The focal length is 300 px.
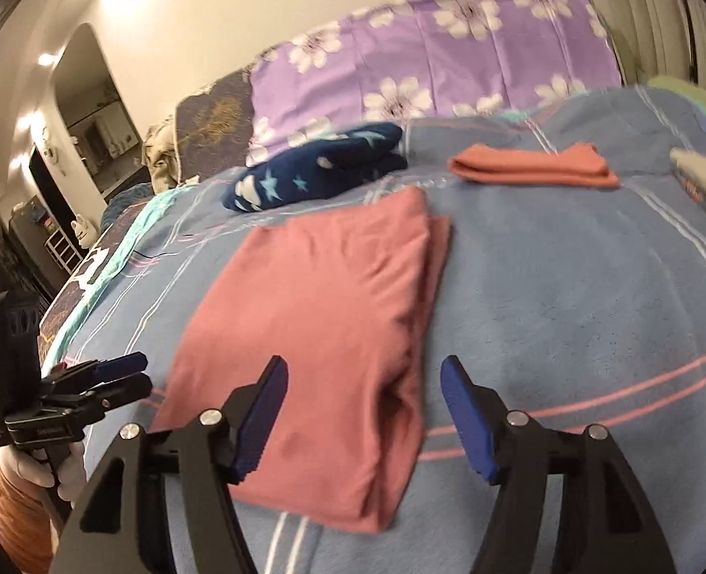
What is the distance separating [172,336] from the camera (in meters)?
0.294

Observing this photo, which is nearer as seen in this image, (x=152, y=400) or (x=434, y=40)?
(x=152, y=400)

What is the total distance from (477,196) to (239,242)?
0.318 meters

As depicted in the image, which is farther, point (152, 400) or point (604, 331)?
point (152, 400)

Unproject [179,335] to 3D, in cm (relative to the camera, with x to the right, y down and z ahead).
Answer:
(-19.6, 5.5, 28.9)

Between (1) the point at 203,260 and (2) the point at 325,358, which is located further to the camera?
(1) the point at 203,260

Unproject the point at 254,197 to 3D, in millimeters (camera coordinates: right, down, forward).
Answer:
(-191, -172, 533)

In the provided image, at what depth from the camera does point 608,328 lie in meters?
0.127

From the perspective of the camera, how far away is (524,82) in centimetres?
66.6

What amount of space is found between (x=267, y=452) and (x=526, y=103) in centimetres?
105.6

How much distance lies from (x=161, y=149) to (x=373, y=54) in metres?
1.116

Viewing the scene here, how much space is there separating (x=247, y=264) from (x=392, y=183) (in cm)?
21.3

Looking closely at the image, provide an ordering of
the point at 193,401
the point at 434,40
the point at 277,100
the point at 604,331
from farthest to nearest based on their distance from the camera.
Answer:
the point at 277,100
the point at 434,40
the point at 193,401
the point at 604,331

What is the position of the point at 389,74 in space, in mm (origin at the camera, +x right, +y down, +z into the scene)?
(119, -730, 819)

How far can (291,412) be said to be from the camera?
0.171 metres

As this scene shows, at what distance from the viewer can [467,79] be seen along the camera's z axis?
2.407 ft

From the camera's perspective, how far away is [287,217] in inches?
15.31

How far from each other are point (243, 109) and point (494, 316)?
51.62 inches

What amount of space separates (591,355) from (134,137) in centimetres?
458.0

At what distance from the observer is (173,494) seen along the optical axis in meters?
0.147

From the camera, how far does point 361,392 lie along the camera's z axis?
0.159 m

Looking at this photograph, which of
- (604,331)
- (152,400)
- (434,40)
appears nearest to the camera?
(604,331)

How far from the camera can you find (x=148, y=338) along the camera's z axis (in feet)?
1.030
